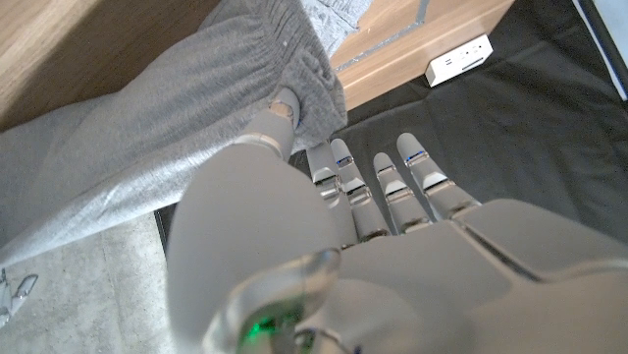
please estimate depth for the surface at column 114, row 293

87.8cm

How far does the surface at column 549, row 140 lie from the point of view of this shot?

57.4cm

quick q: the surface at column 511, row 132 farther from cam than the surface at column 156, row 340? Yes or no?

no

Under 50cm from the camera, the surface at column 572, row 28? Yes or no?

no

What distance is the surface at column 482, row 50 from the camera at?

62.3cm

